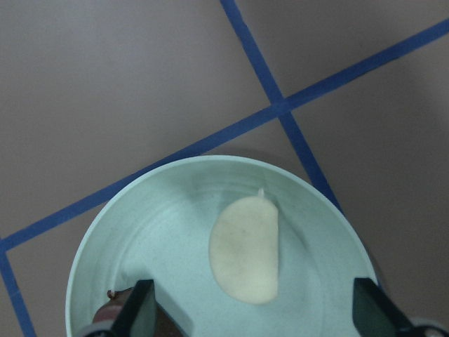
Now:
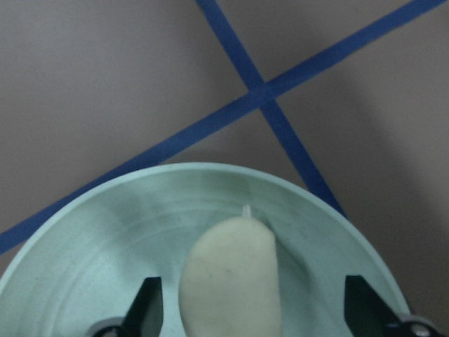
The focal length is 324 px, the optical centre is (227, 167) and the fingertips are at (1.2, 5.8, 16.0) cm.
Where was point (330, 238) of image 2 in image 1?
[322, 218]
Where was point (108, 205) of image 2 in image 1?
[163, 182]
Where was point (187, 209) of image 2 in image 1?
[219, 189]
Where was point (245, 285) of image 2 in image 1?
[255, 242]
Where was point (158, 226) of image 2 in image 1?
[197, 199]
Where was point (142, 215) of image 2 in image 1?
[187, 190]
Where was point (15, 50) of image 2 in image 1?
[103, 65]
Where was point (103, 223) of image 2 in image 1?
[159, 194]
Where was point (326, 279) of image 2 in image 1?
[318, 250]
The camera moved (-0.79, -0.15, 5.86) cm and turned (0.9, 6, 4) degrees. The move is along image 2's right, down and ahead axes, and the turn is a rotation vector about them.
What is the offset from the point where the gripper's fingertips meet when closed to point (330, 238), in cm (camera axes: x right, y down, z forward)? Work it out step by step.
Same point in image 1: (322, 218)
Lens distortion: small
Corrected for the turn = (322, 218) rotated by (-0.9, -6, -4) degrees = (290, 216)
Shift in x = 290 - 330 = -40 px
Pixels from centre = 290 - 227 = 63 px
Depth = (focal length * move right - pixels from centre * move ahead) / shift = (324 * (-0.79) - 63 * 5.86) / (-40) = (-255.96 - 369.18) / (-40) = -625.14 / (-40) = 15.6 cm
Right of the camera = (x - centre x) * depth / focal length = (330 - 227) * 15.6 / 324 = 5.0 cm
Down from the camera = (y - centre y) * depth / focal length = (238 - 167) * 15.6 / 324 = 3.4 cm
From the fingertips = (right, down, depth) - fingertips = (5.0, 3.4, 15.6) - (1.2, 5.8, 16.0) = (3.8, -2.4, -0.4) cm
Would the fingertips close on that exact spot? no
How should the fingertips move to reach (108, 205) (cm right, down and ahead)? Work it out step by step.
Same point in image 1: (163, 182)
Lens distortion: small
Corrected for the turn = (163, 182) rotated by (-0.9, -6, -4) degrees = (128, 193)
Shift in x = 128 - 108 = 20 px
Pixels from centre = 128 - 227 = -99 px
Depth = (focal length * move right - pixels from centre * move ahead) / shift = (324 * (-0.79) - (-99) * 5.86) / 20 = (-255.96 - (-580.14)) / 20 = 324.18 / 20 = 16.2 cm
Right of the camera = (x - centre x) * depth / focal length = (108 - 227) * 16.2 / 324 = -6.0 cm
Down from the camera = (y - centre y) * depth / focal length = (205 - 167) * 16.2 / 324 = 1.9 cm
From the fingertips = (right, down, depth) - fingertips = (-6.0, 1.9, 16.2) - (1.2, 5.8, 16.0) = (-7.2, -3.9, 0.2) cm
Would the fingertips close on that exact spot? no
